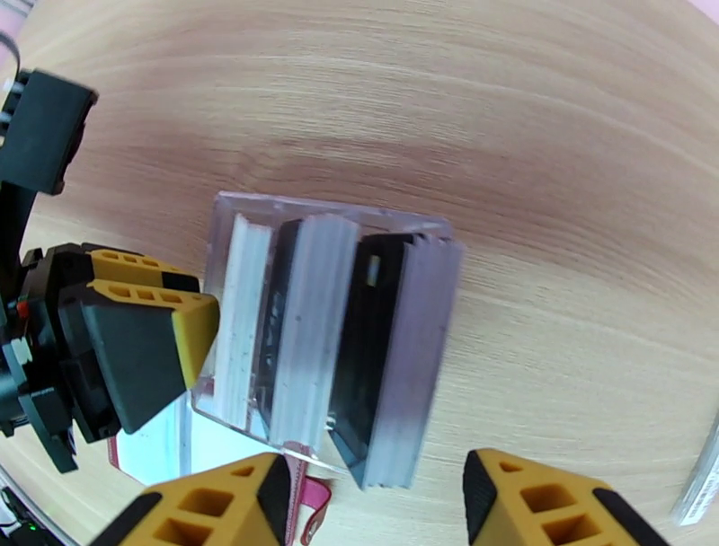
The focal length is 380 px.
From the look of it, point column 398, row 100 is 19 centimetres from the camera.
Point column 554, row 162 is at a depth of 18 centimetres.
Point column 485, row 174 appears at a camera distance of 19 centimetres.
Point column 439, row 409 is at a depth of 19 centimetres.
From where the picture was taken, point column 617, row 259 is about 18 centimetres away.
